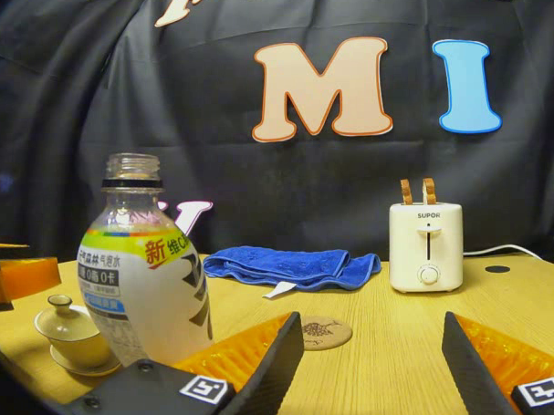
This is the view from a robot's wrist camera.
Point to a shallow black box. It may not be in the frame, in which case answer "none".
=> none
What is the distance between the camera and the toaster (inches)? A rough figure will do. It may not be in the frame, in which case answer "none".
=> ~17 inches
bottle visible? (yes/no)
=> Yes
